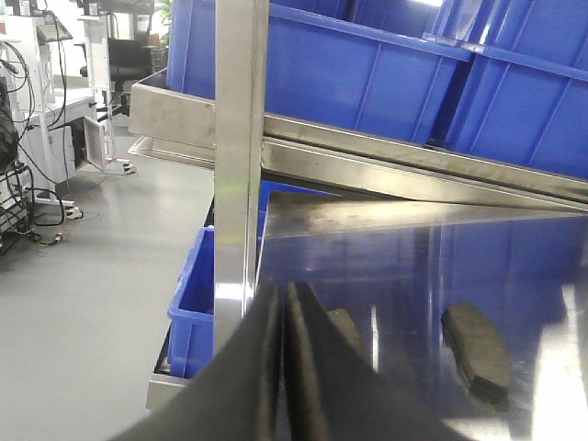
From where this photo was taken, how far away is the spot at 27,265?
Roughly 185.4 cm.
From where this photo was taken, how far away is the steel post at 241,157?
Roughly 64.7 cm.
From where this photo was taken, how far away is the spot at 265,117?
Roughly 65.2 cm.
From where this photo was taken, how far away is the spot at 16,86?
Roughly 194.4 cm.
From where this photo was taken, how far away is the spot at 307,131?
Roughly 66.3 cm.
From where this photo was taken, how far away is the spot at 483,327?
Roughly 39.1 cm.
